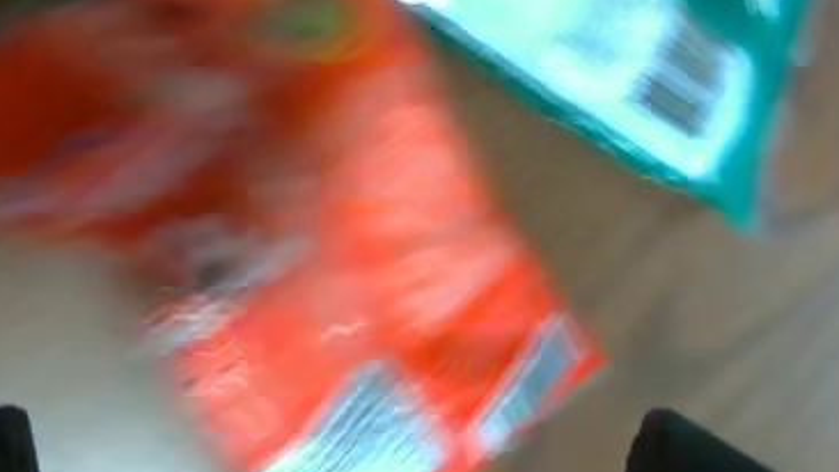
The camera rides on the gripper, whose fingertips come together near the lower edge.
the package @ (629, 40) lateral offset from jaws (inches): right: 4
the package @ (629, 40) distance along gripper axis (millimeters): 153
